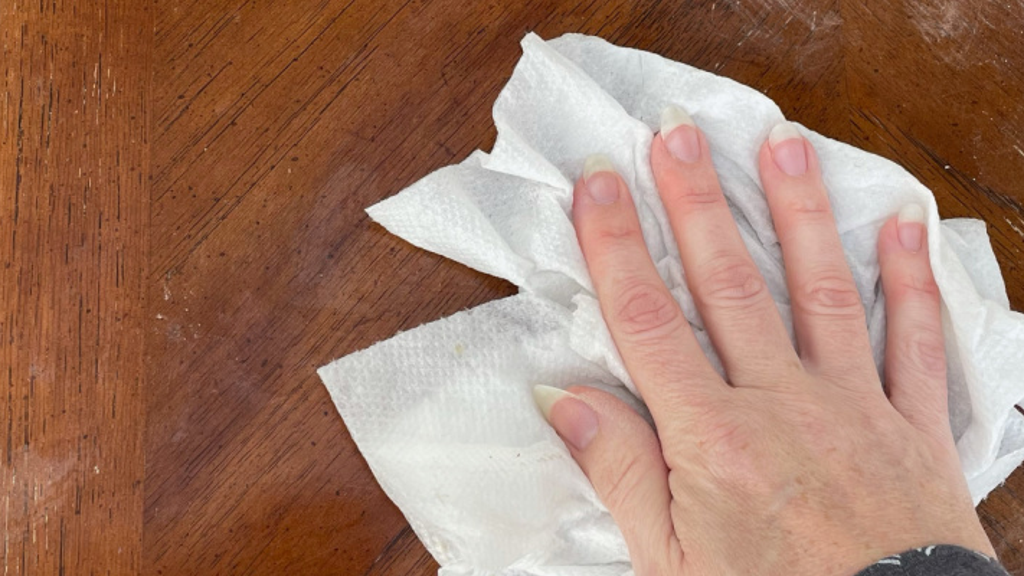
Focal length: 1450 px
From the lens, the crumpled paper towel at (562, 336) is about 46.3 centimetres away.
